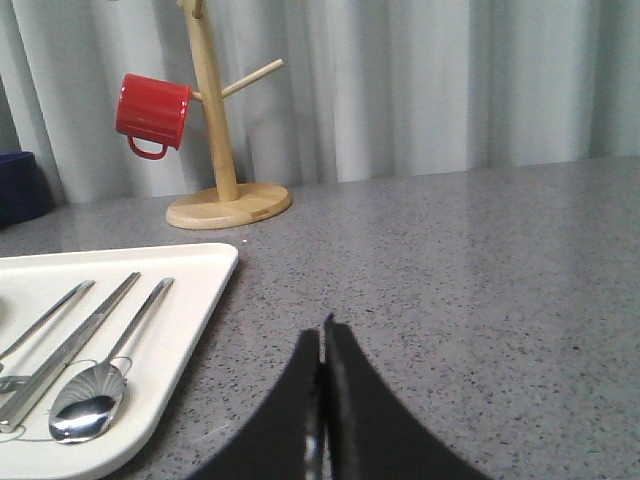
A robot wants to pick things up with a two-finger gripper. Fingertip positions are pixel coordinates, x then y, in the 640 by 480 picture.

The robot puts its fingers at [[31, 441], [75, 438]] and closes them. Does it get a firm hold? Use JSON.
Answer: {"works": false, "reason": "slips"}

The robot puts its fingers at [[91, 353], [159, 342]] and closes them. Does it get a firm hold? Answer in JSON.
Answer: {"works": true}

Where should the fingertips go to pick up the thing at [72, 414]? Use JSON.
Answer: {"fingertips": [[107, 347], [147, 343]]}

